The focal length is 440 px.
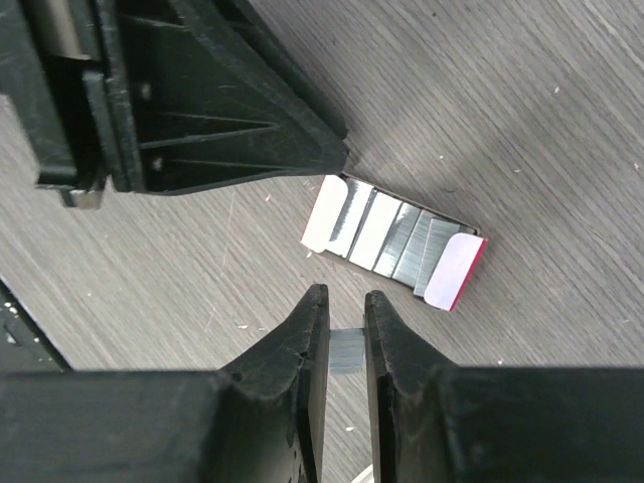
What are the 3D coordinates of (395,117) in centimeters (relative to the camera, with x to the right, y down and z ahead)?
(3.3, -5.5, 19.2)

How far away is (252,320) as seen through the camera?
234 mm

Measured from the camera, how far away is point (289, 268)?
22.1cm

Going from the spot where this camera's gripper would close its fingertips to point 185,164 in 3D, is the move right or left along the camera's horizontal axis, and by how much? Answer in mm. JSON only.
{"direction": "left", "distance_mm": 58}

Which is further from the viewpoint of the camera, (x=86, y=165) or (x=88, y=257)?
(x=88, y=257)

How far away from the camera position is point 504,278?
18.9 cm

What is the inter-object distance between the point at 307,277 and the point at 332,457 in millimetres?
101

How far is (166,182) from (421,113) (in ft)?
0.356

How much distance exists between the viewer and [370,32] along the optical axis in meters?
0.189

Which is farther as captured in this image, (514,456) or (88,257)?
(88,257)

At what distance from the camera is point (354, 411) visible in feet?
0.737

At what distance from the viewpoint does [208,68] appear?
137 millimetres

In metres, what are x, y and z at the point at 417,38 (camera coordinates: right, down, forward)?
(0.041, -0.087, 0.183)

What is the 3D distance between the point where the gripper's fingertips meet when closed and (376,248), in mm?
55

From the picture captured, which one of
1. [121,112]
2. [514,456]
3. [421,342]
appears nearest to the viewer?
[514,456]

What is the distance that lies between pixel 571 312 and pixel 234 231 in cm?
16.4

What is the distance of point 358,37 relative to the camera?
19.1 centimetres

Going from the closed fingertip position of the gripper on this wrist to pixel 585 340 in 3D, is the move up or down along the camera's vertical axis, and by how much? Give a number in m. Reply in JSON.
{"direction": "down", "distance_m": 0.024}

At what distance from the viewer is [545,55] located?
0.554ft

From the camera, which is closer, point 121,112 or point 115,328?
point 121,112

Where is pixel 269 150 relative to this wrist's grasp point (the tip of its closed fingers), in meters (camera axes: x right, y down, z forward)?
(-0.029, -0.054, 0.019)

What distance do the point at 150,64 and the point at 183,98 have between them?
0.015 meters

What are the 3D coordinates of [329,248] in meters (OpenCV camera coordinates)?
(0.004, 0.003, 0.200)

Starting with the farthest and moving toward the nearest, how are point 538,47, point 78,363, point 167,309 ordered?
point 78,363, point 167,309, point 538,47

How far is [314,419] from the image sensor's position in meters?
0.085

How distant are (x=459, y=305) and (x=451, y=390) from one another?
0.174 m

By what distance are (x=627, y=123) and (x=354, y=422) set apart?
18.7cm
